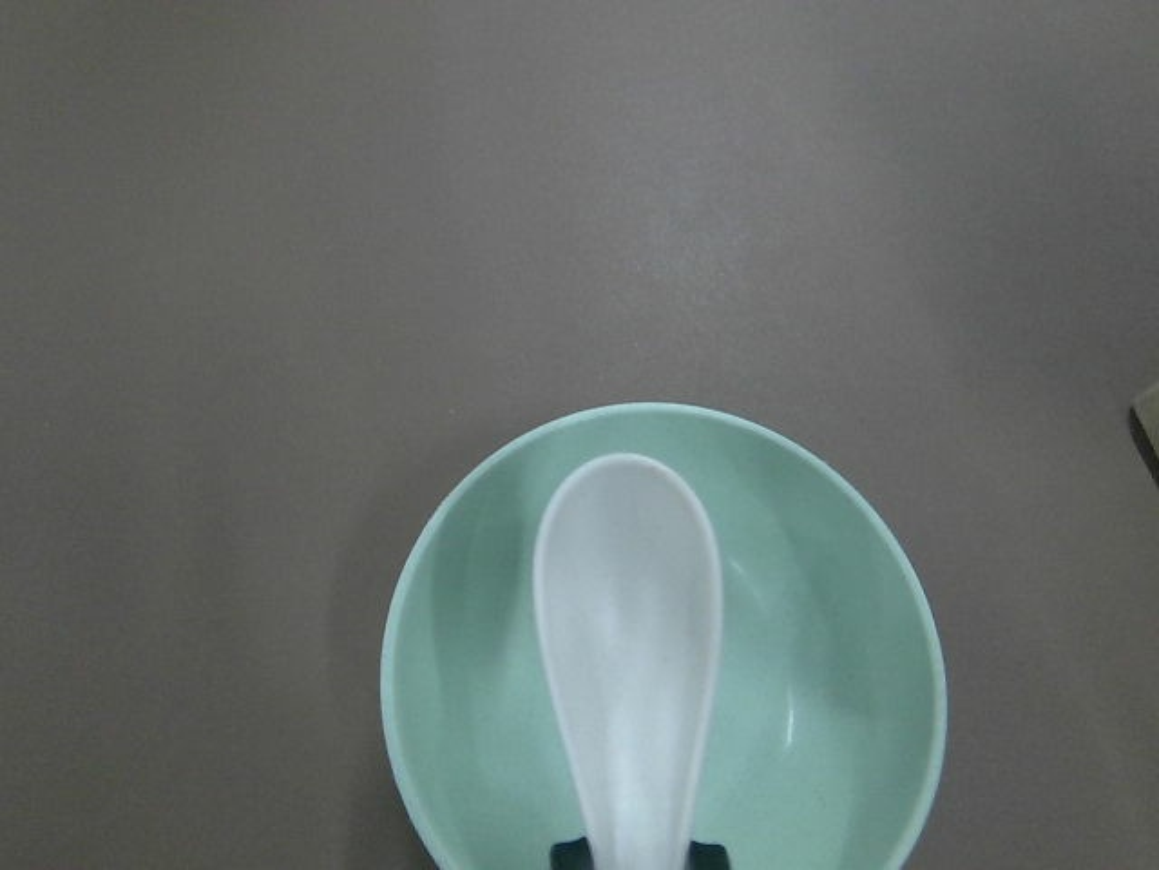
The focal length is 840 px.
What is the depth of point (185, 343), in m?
0.290
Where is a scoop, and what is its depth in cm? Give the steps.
Location: (629, 597)
Edges: (544, 661), (718, 661)
Apparent size = 718 - 544 = 174 px
Actual size ≈ 3.6 cm
Depth = focal length · actual size / apparent size = 840 · 3.6 / 174 = 17.4 cm
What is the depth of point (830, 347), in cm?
30.1
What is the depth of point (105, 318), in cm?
29.3
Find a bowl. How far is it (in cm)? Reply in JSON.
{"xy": [826, 738], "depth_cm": 22.7}
